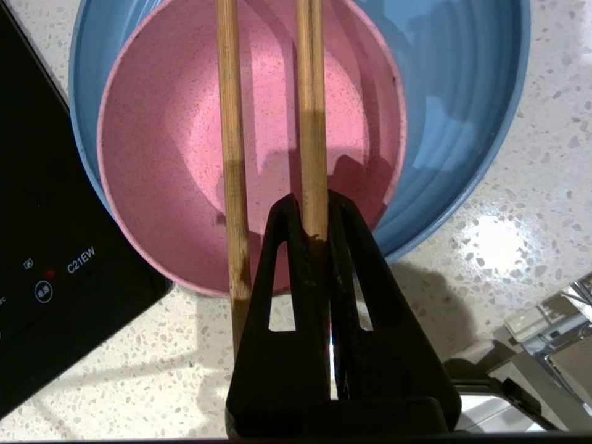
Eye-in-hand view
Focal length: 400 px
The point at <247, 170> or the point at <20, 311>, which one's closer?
point at <247, 170>
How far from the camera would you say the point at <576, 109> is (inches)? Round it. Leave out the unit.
6
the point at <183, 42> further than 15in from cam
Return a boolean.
false
